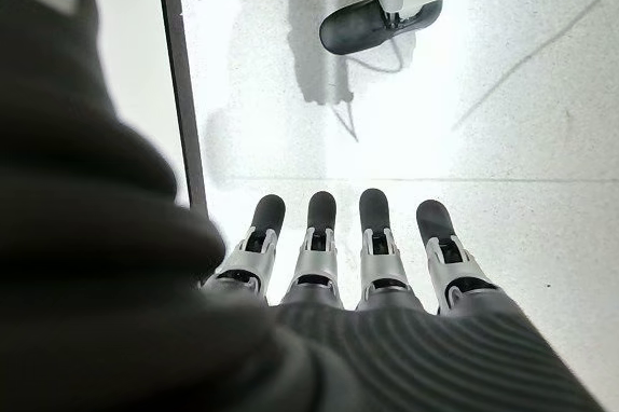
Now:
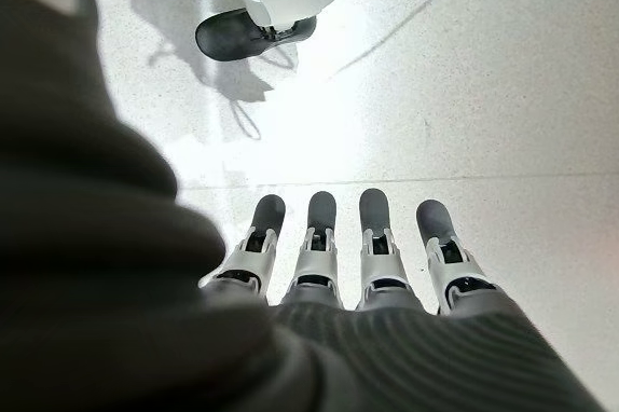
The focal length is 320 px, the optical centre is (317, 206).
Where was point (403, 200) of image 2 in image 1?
[532, 203]
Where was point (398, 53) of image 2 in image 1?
[537, 34]
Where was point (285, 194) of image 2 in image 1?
[392, 188]
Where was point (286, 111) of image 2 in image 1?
[401, 102]
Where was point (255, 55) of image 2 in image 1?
[371, 47]
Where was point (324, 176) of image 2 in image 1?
[436, 171]
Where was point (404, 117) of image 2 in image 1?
[540, 106]
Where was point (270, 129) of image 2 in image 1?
[382, 121]
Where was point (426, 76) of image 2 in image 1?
[572, 58]
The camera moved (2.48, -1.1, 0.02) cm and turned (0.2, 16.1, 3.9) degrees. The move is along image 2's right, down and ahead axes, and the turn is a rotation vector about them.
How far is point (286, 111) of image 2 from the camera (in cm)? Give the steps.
In image 1: (401, 102)
Lens distortion: small
Corrected for the turn = (401, 102) rotated by (-0.2, -16.1, -3.9) degrees = (302, 104)
Disparity in x = 302 - 286 = 16 px
Pixels from centre = 302 - 317 = -15 px
Depth = (focal length * move right - pixels from centre * move ahead) / disparity = (320 * 2.48 - (-15) * 0.02) / 16 = (793.6 - (-0.3)) / 16 = 793.9 / 16 = 49.6 cm
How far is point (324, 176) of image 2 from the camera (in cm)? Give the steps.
In image 1: (436, 171)
Lens distortion: small
Corrected for the turn = (436, 171) rotated by (-0.2, -16.1, -3.9) degrees = (339, 170)
Disparity in x = 339 - 324 = 15 px
Pixels from centre = 339 - 317 = 22 px
Depth = (focal length * move right - pixels from centre * move ahead) / disparity = (320 * 2.48 - 22 * 0.02) / 15 = (793.6 - 0.44) / 15 = 793.16 / 15 = 52.9 cm
